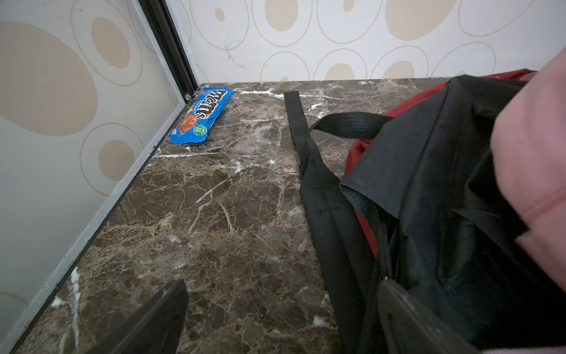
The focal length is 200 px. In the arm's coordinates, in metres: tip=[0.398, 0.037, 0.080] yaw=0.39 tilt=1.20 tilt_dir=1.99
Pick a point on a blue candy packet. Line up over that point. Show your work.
Blue candy packet: at (191, 130)
Going straight down, the gripper lands at: (289, 316)
Gap right in the image: about -0.132 m
Gap up in the image: about 0.208 m
Image right, in the arm's axes = (cos(yaw), sin(yaw)) = (cos(0.39), sin(0.39)) = (0.925, 0.380)
Image up, in the arm's axes = (-sin(yaw), cos(yaw)) = (-0.380, 0.925)
Move = gap right * image right + gap up * image up = -0.132 * (0.925, 0.380) + 0.208 * (-0.380, 0.925) = (-0.201, 0.142) m
New position = tip + move = (0.398, 0.037) + (-0.201, 0.142) = (0.197, 0.179) m
Length of the move = sqrt((-0.201)^2 + 0.142^2) = 0.246 m
Lined up to begin with (within 0.02 m)? 0.246 >= 0.02, so no
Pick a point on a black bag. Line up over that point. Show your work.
Black bag: at (419, 185)
Going straight down, the gripper lands at: (289, 316)
Gap right in the image: about 0.097 m
Gap up in the image: about 0.063 m
Image right, in the arm's axes = (cos(yaw), sin(yaw)) = (cos(0.39), sin(0.39)) = (0.925, 0.380)
Image up, in the arm's axes = (-sin(yaw), cos(yaw)) = (-0.380, 0.925)
Move = gap right * image right + gap up * image up = 0.097 * (0.925, 0.380) + 0.063 * (-0.380, 0.925) = (0.066, 0.095) m
New position = tip + move = (0.398, 0.037) + (0.066, 0.095) = (0.464, 0.132) m
Length of the move = sqrt(0.066^2 + 0.095^2) = 0.116 m
Lined up to begin with (within 0.02 m)? 0.116 >= 0.02, so no
